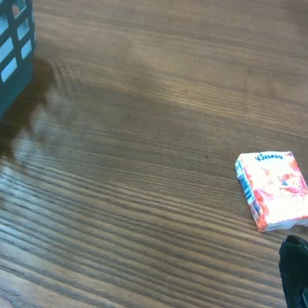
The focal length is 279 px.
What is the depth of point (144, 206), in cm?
25.7
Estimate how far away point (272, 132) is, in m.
0.320
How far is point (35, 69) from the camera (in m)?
0.340
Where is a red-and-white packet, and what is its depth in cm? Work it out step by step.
Location: (276, 190)
Endpoints: (262, 152), (291, 227)
Size in the image = sqrt((291 - 262)**2 + (227 - 152)**2) = 80 px
True size ~ 7.1 cm
Distance from the camera = focal length * true size / size in the image = 279 * 7.1 / 80 = 24.8 cm
